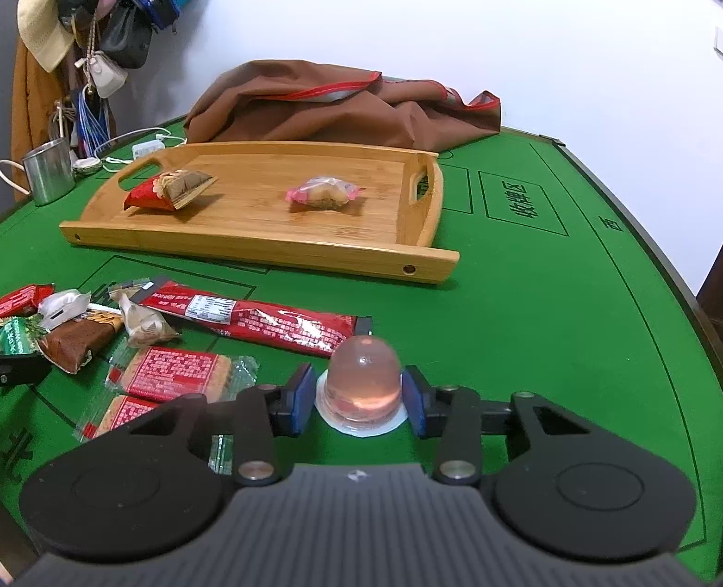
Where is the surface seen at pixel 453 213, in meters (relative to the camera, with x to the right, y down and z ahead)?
(0.094, -0.081, 0.337)

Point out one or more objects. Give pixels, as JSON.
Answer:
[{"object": "clear pink jelly cup", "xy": [364, 381]}]

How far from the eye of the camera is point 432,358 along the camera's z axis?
0.192 metres

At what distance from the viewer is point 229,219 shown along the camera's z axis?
0.286m

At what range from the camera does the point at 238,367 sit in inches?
6.77

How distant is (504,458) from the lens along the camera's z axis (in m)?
0.131

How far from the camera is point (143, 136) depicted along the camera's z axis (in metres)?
0.629

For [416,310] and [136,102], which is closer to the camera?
[416,310]

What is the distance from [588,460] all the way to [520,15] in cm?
93.2

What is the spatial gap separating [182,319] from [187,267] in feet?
0.212

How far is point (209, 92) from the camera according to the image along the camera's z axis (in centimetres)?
43.3

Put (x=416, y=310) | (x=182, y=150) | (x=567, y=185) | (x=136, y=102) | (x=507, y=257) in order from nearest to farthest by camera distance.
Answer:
(x=416, y=310), (x=507, y=257), (x=182, y=150), (x=567, y=185), (x=136, y=102)

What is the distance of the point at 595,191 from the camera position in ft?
1.530

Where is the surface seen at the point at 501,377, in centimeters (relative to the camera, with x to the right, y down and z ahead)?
(8.1, 4.8, 18.3)

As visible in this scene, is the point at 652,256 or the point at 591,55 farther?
the point at 591,55

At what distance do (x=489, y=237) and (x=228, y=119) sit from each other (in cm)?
38.4

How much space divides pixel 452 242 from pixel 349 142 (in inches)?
8.94

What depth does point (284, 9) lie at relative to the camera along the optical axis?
0.677 meters
